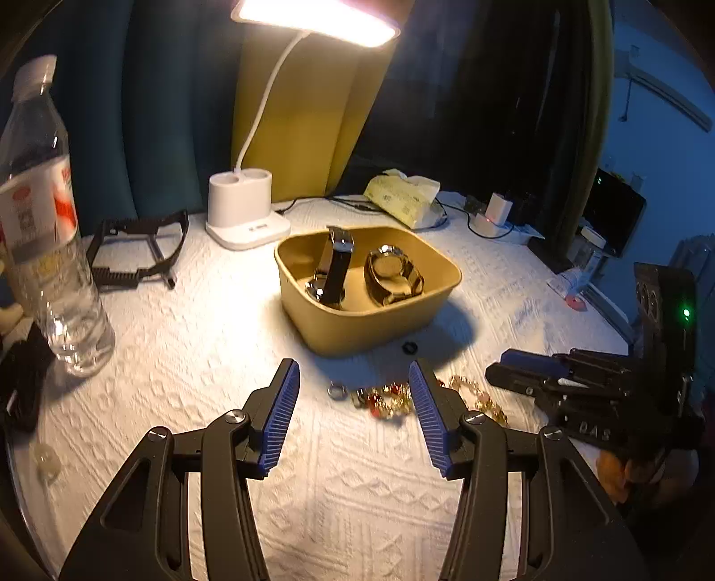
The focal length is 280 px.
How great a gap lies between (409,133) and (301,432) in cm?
65.4

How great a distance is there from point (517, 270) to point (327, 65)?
44.4 cm

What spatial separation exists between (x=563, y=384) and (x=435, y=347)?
13.0 centimetres

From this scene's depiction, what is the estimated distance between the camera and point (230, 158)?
0.359 meters

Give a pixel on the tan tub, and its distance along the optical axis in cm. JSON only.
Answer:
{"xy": [371, 322], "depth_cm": 19.0}

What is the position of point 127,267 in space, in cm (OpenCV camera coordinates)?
(-25.7, -2.7, 23.3)

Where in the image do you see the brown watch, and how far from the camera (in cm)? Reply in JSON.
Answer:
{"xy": [393, 275], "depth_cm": 30.0}

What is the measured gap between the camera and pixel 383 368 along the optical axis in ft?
0.707

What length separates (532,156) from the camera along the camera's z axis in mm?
823

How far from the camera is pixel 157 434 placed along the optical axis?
0.198 ft

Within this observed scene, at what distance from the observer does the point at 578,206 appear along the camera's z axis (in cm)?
74.6

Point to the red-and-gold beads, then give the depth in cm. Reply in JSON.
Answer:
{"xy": [384, 398], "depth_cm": 18.5}

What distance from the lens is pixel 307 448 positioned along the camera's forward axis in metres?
0.150

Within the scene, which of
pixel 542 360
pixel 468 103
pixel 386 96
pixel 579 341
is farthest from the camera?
pixel 468 103

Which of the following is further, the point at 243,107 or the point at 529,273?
the point at 529,273

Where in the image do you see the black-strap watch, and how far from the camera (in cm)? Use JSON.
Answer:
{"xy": [333, 273], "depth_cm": 22.5}

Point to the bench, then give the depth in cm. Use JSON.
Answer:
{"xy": [215, 340], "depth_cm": 19.8}

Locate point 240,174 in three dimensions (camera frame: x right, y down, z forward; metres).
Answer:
(-0.150, -0.153, 0.315)

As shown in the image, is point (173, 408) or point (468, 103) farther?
point (468, 103)

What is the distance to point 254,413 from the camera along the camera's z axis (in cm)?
7.9

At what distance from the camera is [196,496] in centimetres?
10.4

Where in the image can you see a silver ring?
(338, 390)

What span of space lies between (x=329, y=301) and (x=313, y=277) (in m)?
0.039
